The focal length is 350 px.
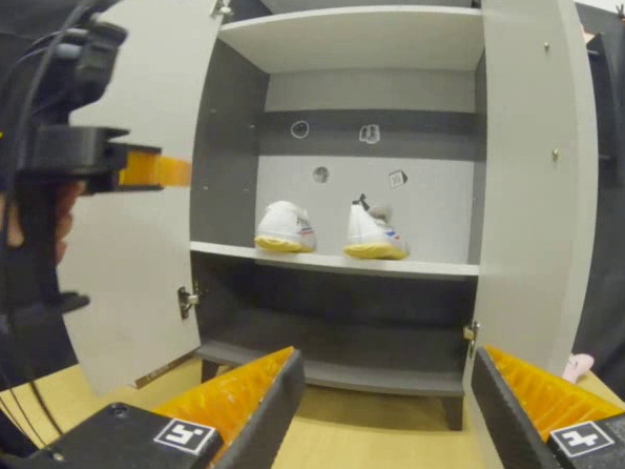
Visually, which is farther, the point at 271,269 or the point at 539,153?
the point at 271,269

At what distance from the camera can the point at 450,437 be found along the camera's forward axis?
415mm

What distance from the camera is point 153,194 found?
1.557 feet

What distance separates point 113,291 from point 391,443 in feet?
1.570

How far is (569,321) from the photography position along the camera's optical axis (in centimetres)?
15.9

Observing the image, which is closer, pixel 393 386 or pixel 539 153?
pixel 539 153

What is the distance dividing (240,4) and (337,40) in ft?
0.816

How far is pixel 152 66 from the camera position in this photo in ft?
1.351

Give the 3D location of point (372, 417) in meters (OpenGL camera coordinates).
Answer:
(0.085, -0.362, -0.498)

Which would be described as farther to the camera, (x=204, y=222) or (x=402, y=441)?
(x=204, y=222)

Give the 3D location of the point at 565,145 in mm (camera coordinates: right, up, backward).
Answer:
(163, 67, -167)

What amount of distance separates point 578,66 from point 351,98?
614 millimetres

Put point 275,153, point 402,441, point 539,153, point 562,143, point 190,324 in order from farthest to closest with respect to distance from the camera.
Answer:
1. point 275,153
2. point 190,324
3. point 402,441
4. point 539,153
5. point 562,143

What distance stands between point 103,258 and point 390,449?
0.512m

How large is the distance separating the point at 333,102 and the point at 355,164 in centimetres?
17.7

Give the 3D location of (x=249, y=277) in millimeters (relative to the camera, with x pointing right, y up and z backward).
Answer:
(-148, -111, -766)

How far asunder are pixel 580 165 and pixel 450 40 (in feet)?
1.632

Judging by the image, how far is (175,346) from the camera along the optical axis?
510mm

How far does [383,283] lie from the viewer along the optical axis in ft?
2.295

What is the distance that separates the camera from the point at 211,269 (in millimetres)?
625

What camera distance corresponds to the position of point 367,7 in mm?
439

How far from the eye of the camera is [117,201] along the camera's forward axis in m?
0.408

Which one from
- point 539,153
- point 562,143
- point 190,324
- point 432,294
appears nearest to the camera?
point 562,143
